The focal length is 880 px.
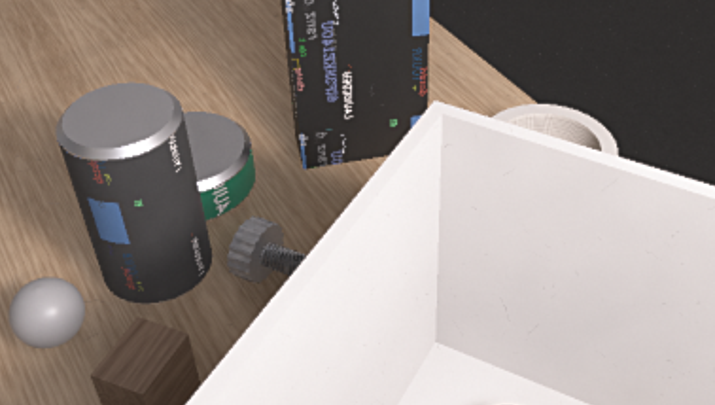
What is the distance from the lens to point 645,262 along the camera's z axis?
15.44 inches

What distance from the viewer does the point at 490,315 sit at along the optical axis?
47.3cm

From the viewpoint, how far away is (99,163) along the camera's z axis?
18.42 inches

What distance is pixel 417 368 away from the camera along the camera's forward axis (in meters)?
0.496

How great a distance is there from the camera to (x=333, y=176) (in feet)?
2.054

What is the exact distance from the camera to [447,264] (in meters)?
0.464

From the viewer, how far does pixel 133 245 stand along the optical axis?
0.509m

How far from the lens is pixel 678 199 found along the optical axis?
36.1cm

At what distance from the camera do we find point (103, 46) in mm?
758
